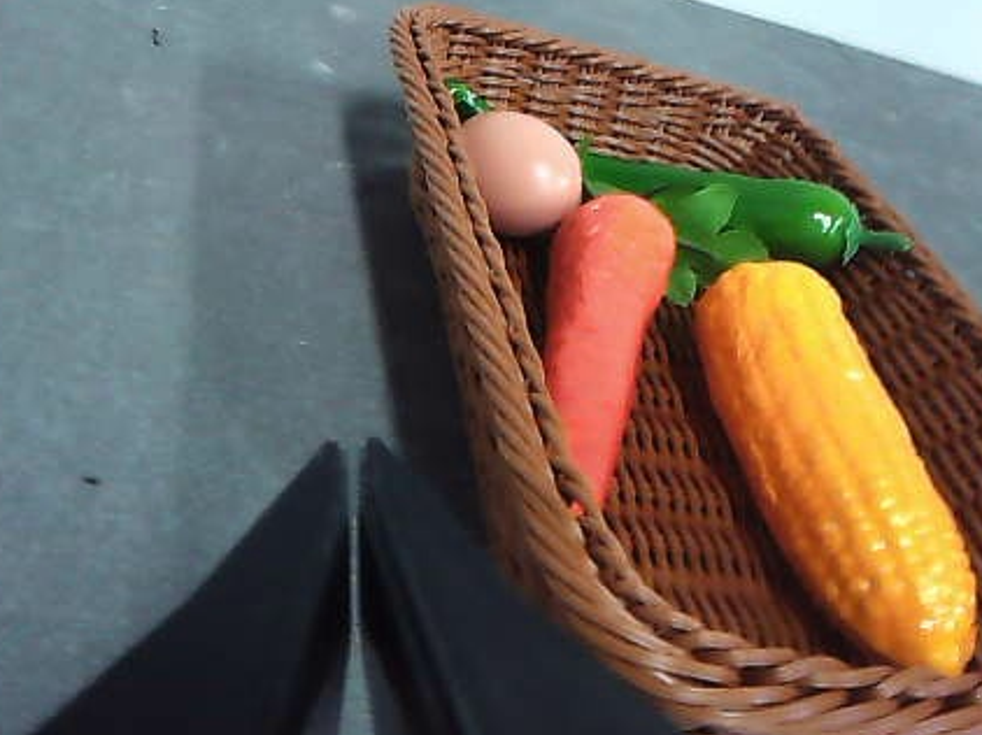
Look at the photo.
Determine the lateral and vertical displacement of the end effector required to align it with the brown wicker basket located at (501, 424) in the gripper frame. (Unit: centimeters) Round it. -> 3 cm to the right; 5 cm down
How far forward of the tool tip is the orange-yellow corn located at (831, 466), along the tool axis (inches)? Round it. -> 5 in
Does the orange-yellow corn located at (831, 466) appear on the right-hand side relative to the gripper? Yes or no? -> yes
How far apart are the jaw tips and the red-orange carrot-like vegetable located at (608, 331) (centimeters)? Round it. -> 20 cm
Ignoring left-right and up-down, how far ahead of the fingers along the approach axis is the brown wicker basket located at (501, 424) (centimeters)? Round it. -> 10 cm
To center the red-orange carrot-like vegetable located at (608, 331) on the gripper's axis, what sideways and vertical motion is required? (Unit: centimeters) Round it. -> 7 cm to the right; 7 cm down
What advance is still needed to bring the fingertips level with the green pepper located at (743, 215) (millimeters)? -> 262 mm
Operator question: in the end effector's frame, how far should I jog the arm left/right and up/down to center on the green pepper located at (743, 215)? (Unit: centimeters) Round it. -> 14 cm to the right; 7 cm down
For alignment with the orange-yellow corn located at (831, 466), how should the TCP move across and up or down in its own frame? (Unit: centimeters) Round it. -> 12 cm to the right; 9 cm down
